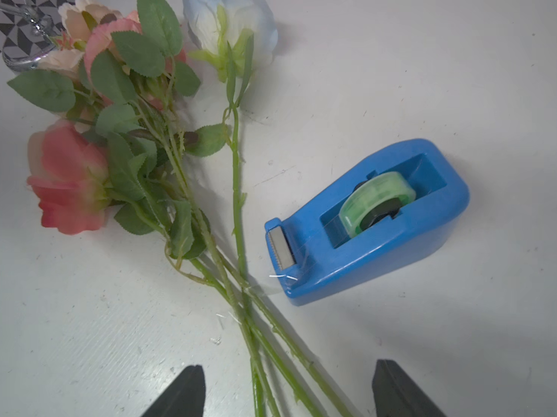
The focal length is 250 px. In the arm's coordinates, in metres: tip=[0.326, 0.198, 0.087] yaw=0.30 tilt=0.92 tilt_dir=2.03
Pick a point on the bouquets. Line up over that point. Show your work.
Bouquets: pixel (183, 232)
Going straight down, the gripper lands at: (292, 368)
Gap right in the picture: about -0.078 m
Gap up in the picture: about 0.087 m
Picture right, in the arm's axes = (cos(yaw), sin(yaw)) = (cos(0.30), sin(0.30)) = (0.955, 0.296)
Picture up, in the arm's axes = (-sin(yaw), cos(yaw)) = (-0.296, 0.955)
Move = gap right * picture right + gap up * picture up = -0.078 * (0.955, 0.296) + 0.087 * (-0.296, 0.955) = (-0.100, 0.060) m
Goal = tip + move = (0.326, 0.198) + (-0.100, 0.060) = (0.226, 0.258) m
Distance to move = sqrt((-0.100)^2 + 0.060^2) = 0.117 m
Lined up already (within 0.02 m)? 0.117 >= 0.02, so no
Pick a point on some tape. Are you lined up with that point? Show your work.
Tape: pixel (382, 234)
Going straight down, the gripper lands at: (292, 368)
Gap right in the picture: about 0.058 m
Gap up in the picture: about 0.066 m
Picture right, in the arm's axes = (cos(yaw), sin(yaw)) = (cos(0.30), sin(0.30)) = (0.955, 0.296)
Picture up, in the arm's axes = (-sin(yaw), cos(yaw)) = (-0.296, 0.955)
Move = gap right * picture right + gap up * picture up = 0.058 * (0.955, 0.296) + 0.066 * (-0.296, 0.955) = (0.036, 0.080) m
Goal = tip + move = (0.326, 0.198) + (0.036, 0.080) = (0.362, 0.278) m
Distance to move = sqrt(0.036^2 + 0.080^2) = 0.088 m
Lined up (within 0.02 m)? 0.088 >= 0.02, so no
